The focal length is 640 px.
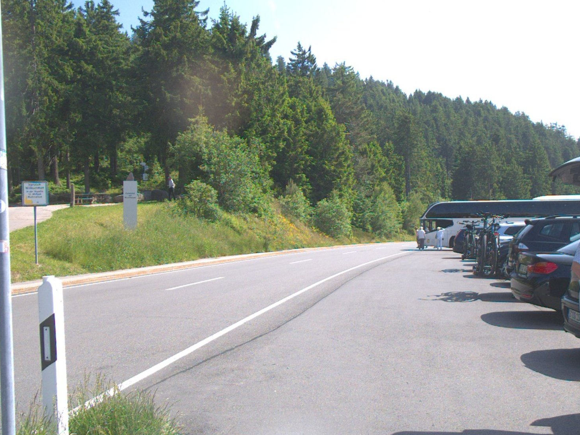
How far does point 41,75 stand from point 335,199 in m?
29.8

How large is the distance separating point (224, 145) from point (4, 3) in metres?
43.5

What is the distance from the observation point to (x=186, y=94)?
56465 millimetres

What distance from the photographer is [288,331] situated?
8.81m

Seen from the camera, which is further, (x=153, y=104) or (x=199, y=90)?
(x=153, y=104)

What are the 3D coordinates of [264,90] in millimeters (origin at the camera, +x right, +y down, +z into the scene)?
(-2314, -10938, 57742)

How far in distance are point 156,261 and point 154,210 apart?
11.3 meters

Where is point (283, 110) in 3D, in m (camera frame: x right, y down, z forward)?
(-0.64, -10.49, 65.66)

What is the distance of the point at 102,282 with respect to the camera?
19.2 m

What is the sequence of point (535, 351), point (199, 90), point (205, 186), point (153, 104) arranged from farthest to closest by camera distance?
point (153, 104) > point (199, 90) > point (205, 186) > point (535, 351)

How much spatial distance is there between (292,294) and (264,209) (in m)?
39.1

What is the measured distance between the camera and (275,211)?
189ft

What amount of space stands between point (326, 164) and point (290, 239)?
76.9ft

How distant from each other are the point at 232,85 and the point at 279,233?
13.2 m

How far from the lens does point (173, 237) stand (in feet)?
107

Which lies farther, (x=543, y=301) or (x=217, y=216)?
(x=217, y=216)

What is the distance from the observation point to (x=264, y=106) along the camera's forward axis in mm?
56103

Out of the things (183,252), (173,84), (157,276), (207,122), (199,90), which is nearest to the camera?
(157,276)

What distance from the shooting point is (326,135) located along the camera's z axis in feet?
245

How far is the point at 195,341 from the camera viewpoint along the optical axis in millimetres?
8364

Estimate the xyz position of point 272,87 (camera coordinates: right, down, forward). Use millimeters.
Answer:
(-1627, -11378, 58375)

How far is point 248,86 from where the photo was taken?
55.1 m

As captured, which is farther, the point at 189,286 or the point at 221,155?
the point at 221,155
